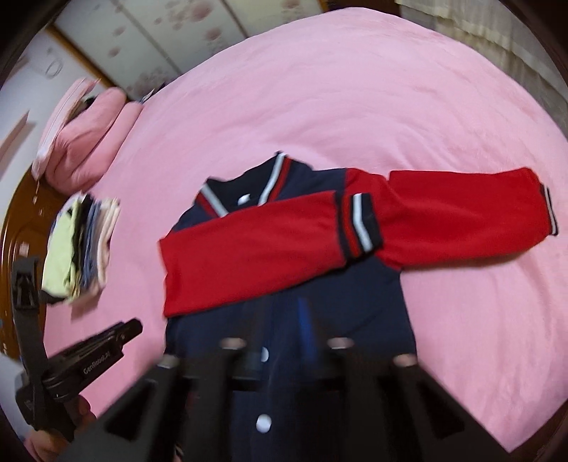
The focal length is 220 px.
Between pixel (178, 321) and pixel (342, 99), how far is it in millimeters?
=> 477 mm
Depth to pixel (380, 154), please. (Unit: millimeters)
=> 269 mm
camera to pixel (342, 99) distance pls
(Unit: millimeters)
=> 341 mm
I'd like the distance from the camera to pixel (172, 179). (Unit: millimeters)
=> 446 mm
